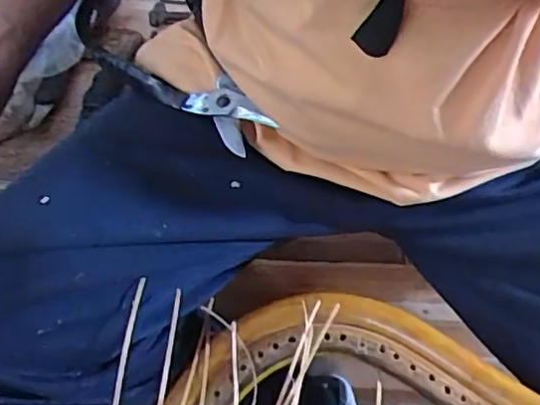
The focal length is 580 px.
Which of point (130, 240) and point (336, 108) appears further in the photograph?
point (130, 240)

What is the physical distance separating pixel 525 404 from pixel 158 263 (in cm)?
26.5

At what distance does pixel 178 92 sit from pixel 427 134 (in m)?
0.188

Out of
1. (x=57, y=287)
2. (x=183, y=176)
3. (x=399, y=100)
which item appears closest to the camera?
(x=399, y=100)

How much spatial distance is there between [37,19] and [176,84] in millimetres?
118

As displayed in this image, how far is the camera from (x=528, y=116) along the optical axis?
341 mm

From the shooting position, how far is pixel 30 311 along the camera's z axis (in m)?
0.351

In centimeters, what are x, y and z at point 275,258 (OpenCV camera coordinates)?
(0.6, 5.2, 54.7)

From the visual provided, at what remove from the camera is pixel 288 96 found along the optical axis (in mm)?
353

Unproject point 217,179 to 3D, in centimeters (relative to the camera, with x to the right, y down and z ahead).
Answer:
(-3.6, -1.6, 40.6)

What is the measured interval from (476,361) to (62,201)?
302 mm

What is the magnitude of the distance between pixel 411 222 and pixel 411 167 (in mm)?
58

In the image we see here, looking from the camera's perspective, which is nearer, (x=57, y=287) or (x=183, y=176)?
(x=57, y=287)

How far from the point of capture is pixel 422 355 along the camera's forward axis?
41.3 cm

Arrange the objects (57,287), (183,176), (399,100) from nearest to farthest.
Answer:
1. (399,100)
2. (57,287)
3. (183,176)

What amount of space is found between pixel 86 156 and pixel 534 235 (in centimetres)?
32.1

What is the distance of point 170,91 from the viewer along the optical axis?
16.73 inches

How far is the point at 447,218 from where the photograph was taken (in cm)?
42.8

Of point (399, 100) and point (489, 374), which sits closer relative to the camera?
point (399, 100)

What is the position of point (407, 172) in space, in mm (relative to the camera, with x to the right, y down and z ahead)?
(96, -21, 400)

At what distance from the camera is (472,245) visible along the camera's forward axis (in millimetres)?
425

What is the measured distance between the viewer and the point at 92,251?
14.58 inches

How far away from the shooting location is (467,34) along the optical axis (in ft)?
0.993
